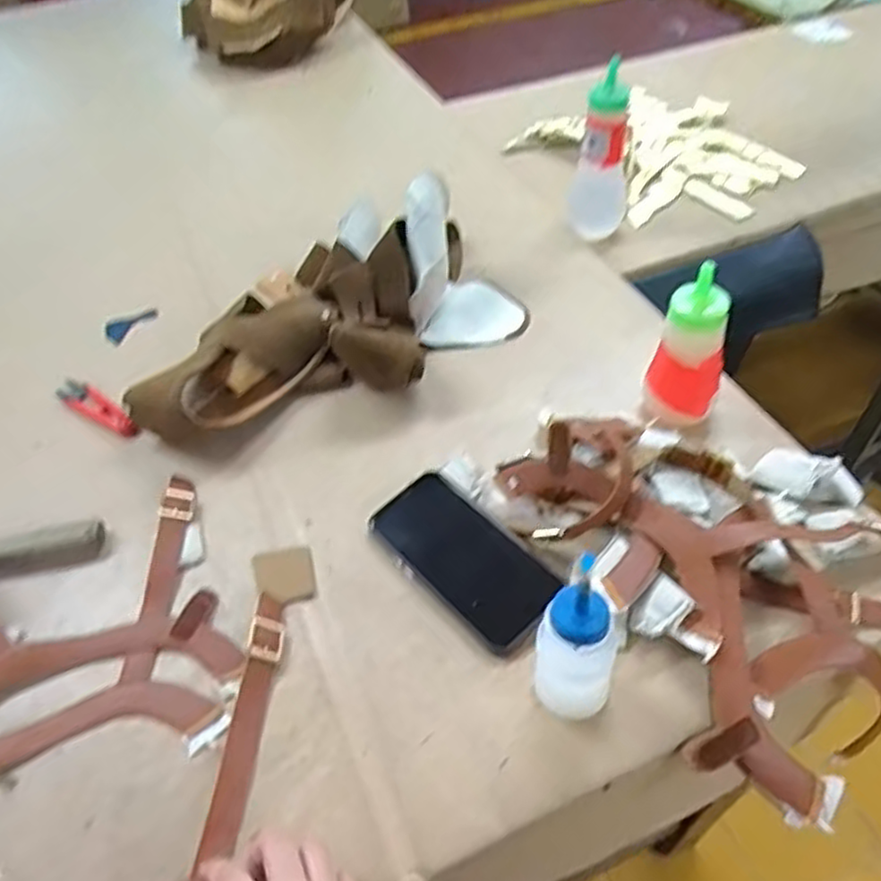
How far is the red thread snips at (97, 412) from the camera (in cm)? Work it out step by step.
Opposite edges: (61, 386), (139, 431)
True size ≈ 9.0 cm
Apparent size = sqrt((139 - 61)^2 + (431 - 386)^2) = 90 px
Focal length ≈ 720 px
Depth = focal length * true size / apparent size = 720 * 9.0 / 90 = 72.0 cm
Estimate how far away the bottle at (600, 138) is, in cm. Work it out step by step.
Opposite edges: (614, 55), (598, 242)
True size ≈ 22.1 cm
Apparent size = sqrt((614 - 598)^2 + (242 - 55)^2) = 188 px
Depth = focal length * true size / apparent size = 720 * 22.1 / 188 = 84.6 cm
